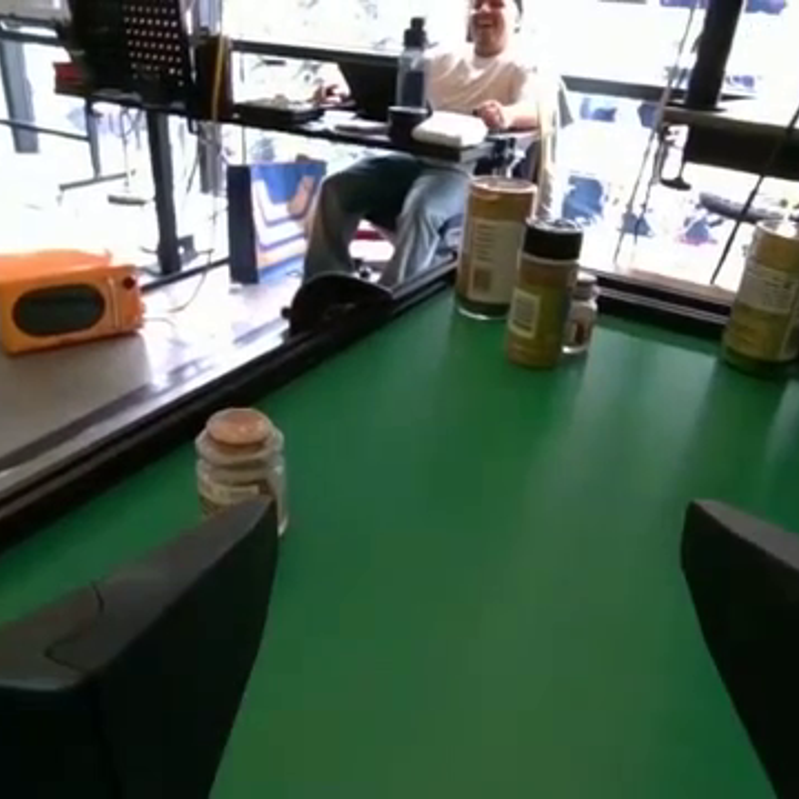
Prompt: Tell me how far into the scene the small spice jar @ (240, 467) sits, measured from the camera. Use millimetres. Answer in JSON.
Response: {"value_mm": 320}

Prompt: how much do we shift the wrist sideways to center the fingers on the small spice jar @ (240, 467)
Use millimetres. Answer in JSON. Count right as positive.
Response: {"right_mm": -90}

